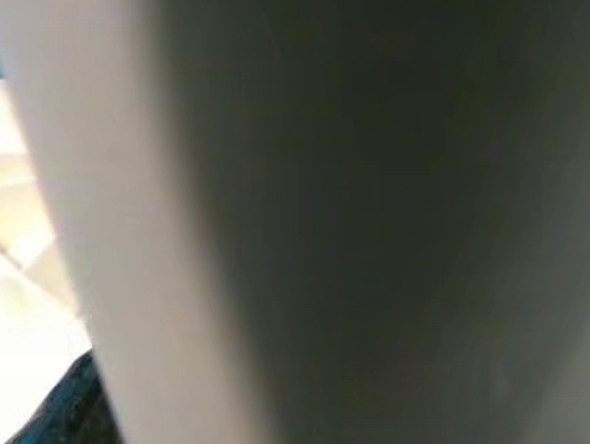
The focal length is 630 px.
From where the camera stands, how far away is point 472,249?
4.7cm

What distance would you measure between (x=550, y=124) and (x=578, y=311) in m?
0.016

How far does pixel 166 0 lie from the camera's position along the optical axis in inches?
1.94

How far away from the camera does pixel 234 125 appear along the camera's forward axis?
0.155 feet

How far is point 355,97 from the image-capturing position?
4.5 centimetres

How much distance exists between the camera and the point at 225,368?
53 mm

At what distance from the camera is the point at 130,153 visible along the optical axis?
5.5 cm

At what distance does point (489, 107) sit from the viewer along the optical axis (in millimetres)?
46

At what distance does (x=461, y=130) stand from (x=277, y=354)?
0.074ft

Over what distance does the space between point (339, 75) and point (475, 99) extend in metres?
0.010

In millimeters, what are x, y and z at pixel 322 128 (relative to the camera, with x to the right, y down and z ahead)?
(2, -7, 45)

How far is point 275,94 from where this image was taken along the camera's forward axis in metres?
0.046

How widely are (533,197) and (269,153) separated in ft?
0.069

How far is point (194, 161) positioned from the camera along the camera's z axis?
5.0cm

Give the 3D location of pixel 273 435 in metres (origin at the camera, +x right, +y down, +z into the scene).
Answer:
(-0.002, 0.018, 0.054)

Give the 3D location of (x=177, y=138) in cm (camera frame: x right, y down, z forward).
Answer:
(-0.9, -0.7, 5.0)
